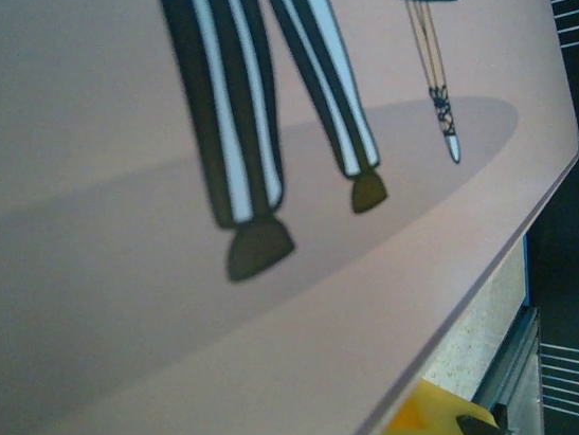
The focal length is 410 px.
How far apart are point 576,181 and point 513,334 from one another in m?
0.221

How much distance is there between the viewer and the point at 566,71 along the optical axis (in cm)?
51.1

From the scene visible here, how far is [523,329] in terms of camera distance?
55.8 centimetres

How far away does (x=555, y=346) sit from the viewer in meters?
0.605

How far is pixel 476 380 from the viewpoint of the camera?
0.402 m

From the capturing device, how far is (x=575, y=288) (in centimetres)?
56.9

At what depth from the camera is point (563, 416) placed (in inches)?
24.52

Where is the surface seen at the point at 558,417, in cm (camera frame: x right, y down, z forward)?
(42.0, 31.2, 62.8)

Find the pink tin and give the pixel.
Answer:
(119,313)

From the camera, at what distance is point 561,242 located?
0.565 m

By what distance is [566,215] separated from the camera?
1.816 ft

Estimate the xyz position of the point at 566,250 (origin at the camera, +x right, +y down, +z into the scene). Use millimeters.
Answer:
(389, 46, 564)
